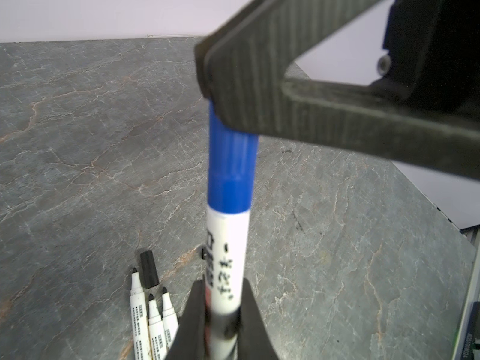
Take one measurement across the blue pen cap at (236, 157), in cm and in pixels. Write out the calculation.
Real size ≈ 1.2 cm
Opposite edges: (209, 157), (256, 158)
Apparent size = √((256 − 209)² + (158 − 157)²) = 47 px
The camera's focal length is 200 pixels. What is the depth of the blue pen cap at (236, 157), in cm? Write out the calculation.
Distance from the camera = focal length × real size ÷ apparent size = 200 × 1.2 ÷ 47 = 5.1 cm
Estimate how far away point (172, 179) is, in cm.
28.6
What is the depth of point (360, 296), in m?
0.284
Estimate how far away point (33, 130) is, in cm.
26.2
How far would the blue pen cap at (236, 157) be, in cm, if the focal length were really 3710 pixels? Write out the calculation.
Distance from the camera = focal length × real size ÷ apparent size = 3710 × 1.2 ÷ 47 = 94.7 cm
